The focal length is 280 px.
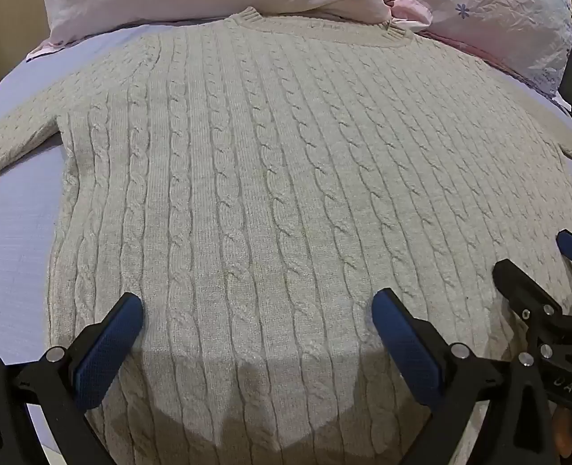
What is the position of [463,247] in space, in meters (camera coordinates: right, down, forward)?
(0.100, 0.009, 0.132)

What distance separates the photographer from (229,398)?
9.4 centimetres

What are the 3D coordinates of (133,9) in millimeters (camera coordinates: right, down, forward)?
(-189, -289, 226)

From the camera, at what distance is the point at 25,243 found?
0.366ft

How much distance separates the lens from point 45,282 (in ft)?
0.329

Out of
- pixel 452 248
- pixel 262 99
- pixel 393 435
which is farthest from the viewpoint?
pixel 262 99

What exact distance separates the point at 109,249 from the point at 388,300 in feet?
0.420

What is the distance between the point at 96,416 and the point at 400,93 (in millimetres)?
288

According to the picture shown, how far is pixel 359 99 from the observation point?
183mm

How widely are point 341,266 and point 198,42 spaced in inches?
9.67

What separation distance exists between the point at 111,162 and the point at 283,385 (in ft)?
0.492

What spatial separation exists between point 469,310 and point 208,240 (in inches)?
5.37

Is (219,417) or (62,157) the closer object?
(219,417)

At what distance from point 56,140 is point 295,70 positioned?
202mm

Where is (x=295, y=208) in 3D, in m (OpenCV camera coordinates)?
(0.005, -0.012, 0.135)

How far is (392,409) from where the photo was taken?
0.095 m

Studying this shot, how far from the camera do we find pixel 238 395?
9.5 cm

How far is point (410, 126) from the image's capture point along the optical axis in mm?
173

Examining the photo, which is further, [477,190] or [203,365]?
[477,190]

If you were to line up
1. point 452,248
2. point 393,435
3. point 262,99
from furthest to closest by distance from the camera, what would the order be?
point 262,99
point 452,248
point 393,435

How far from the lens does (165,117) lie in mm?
155

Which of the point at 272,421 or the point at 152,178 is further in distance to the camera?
the point at 152,178

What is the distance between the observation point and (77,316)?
9.6cm
